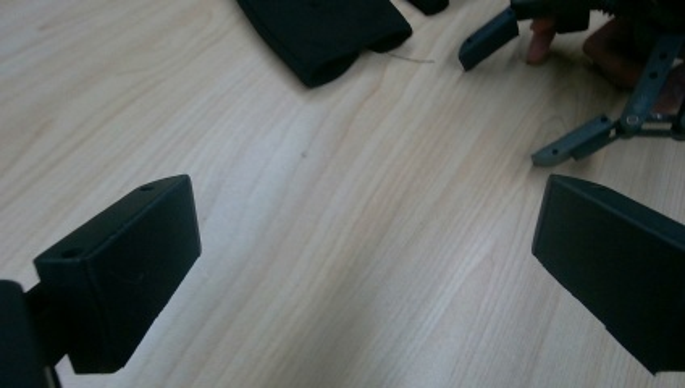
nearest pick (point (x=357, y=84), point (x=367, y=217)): point (x=367, y=217)
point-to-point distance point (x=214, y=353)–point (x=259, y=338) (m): 0.019
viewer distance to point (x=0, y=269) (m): 0.153
